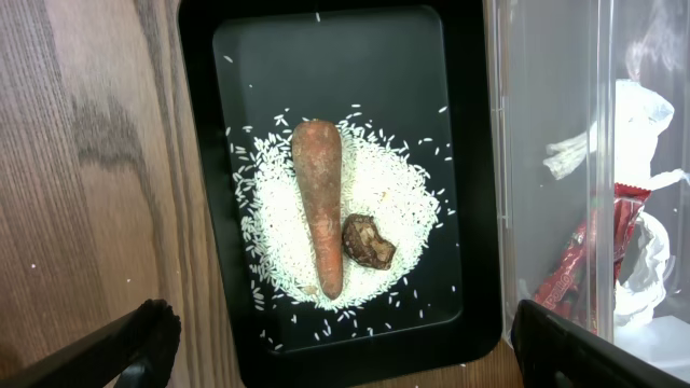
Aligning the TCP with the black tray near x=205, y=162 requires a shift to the left.
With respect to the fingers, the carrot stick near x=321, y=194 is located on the left.
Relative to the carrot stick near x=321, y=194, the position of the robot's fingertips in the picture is lower.
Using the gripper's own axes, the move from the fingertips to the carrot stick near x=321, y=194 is 1 inch left, 1 inch down and 5 inches forward.
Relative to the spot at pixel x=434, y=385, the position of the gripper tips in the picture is higher.
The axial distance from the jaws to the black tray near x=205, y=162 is 6 inches.
